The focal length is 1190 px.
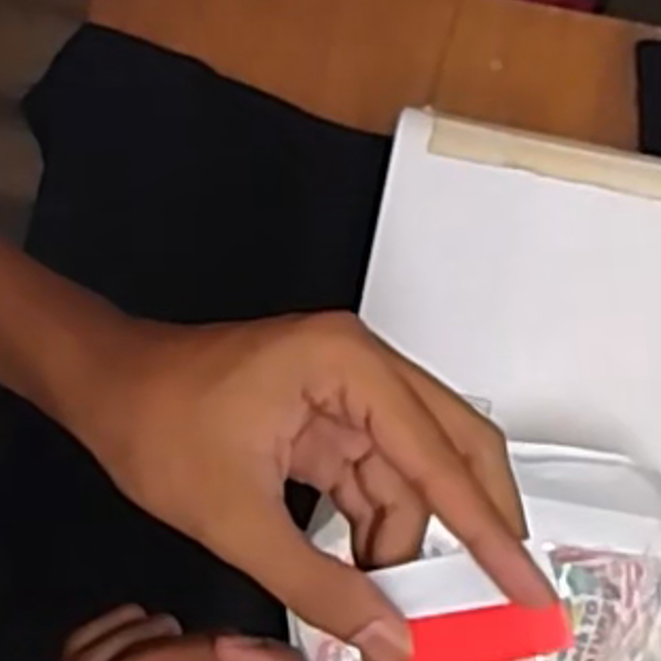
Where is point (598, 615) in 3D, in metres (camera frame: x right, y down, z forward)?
(0.122, 0.131, 0.570)

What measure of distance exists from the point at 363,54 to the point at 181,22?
12.7 centimetres

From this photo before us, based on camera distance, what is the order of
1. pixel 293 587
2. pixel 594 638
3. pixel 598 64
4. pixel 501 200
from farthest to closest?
1. pixel 598 64
2. pixel 501 200
3. pixel 594 638
4. pixel 293 587

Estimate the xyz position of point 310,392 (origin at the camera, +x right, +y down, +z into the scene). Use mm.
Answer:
(-6, 18, 348)

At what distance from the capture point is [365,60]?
0.811 meters

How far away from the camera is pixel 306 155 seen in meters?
0.730

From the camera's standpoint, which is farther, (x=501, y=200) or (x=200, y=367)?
(x=501, y=200)

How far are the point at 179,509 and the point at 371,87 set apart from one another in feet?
1.694

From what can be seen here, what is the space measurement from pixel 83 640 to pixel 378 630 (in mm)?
123

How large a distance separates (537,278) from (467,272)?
0.036 m

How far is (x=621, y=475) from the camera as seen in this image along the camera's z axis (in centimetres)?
55.3

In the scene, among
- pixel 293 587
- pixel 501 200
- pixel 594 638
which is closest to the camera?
pixel 293 587

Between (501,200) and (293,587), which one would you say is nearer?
(293,587)

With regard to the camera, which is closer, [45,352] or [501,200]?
[45,352]

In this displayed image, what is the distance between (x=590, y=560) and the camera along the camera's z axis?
0.580 m

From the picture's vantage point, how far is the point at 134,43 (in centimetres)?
77.7

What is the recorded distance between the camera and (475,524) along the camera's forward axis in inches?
13.53

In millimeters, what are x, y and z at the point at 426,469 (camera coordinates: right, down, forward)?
(27, 40, 347)

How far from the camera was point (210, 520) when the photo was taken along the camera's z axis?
1.137 ft

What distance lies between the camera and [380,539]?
378mm

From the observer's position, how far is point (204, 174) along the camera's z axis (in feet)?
2.465

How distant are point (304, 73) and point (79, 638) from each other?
493 millimetres

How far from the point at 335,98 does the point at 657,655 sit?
1.370ft
